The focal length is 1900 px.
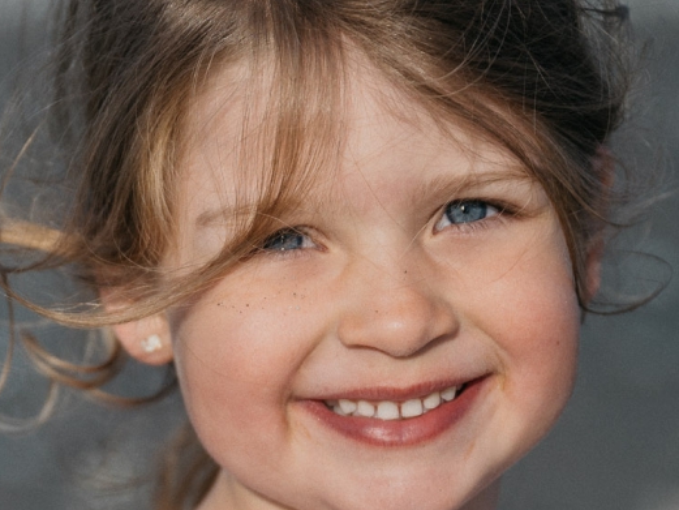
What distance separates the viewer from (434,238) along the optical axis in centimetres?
142

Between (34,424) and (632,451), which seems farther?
(632,451)

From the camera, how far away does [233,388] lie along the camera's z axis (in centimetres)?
142

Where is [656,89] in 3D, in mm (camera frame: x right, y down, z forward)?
(359, -188, 2215)

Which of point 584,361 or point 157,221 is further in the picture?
point 584,361

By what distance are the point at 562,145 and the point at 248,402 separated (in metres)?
0.32

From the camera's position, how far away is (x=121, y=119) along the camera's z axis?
4.79ft

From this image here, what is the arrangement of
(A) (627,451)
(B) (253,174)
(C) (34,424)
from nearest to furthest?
(B) (253,174) < (C) (34,424) < (A) (627,451)

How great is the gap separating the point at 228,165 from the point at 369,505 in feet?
0.91

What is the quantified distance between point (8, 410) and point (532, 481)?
0.92 m

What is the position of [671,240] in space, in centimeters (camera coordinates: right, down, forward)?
(69, -3, 404)

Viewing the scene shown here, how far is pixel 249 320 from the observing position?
55.2 inches

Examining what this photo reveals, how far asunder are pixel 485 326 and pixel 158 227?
0.26 m

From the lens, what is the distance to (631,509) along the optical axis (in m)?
3.15

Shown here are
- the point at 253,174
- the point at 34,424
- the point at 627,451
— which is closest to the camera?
the point at 253,174

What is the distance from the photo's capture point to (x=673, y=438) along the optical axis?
11.0ft

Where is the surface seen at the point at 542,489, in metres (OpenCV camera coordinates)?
(0.34, 0.39, 3.20)

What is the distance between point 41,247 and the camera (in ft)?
5.38

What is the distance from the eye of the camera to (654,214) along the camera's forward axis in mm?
3785

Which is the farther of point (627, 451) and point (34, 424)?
point (627, 451)

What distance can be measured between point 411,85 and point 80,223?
32 cm

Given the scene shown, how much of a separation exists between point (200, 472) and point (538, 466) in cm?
157

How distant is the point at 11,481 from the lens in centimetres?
323
